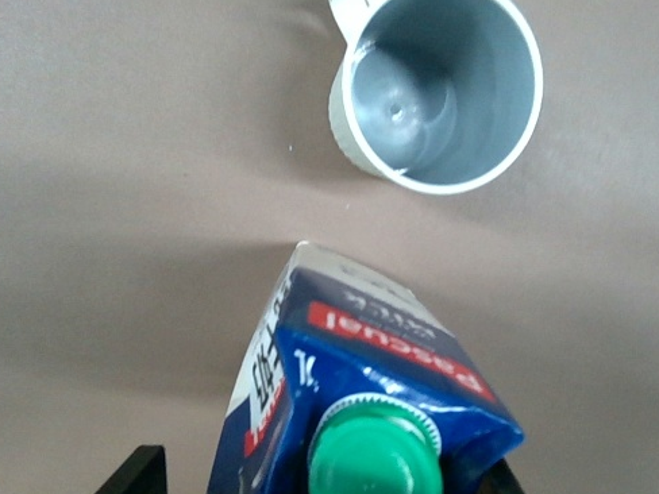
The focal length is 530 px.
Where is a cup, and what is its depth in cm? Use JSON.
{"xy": [435, 100], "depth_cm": 29.7}
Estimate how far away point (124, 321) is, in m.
0.301
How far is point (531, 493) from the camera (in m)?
0.362
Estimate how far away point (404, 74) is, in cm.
29.2
